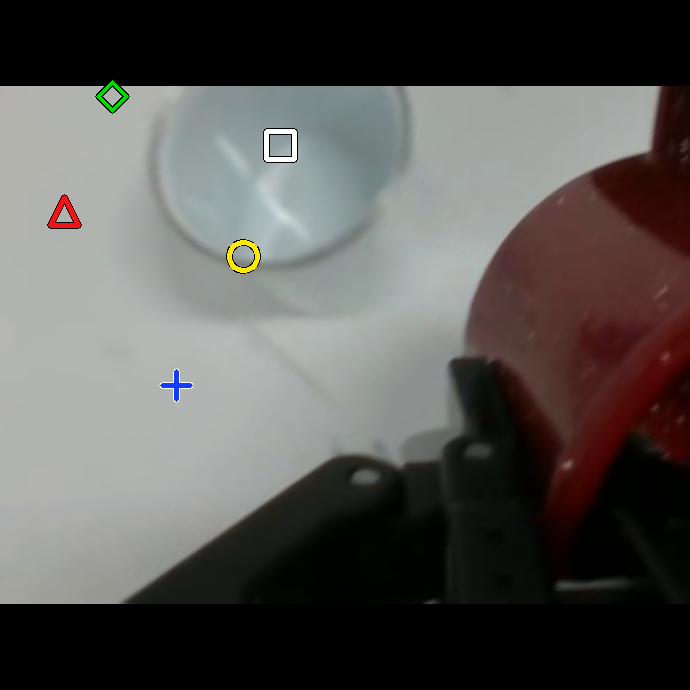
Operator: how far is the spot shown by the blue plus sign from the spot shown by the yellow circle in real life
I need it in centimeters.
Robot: 6cm
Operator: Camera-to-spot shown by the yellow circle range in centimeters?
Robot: 40cm
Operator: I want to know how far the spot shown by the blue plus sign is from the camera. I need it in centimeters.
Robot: 42cm
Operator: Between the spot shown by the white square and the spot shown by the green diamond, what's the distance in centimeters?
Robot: 9cm
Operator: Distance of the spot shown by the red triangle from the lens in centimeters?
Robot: 45cm
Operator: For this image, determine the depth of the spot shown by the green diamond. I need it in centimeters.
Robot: 45cm
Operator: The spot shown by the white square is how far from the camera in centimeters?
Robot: 42cm
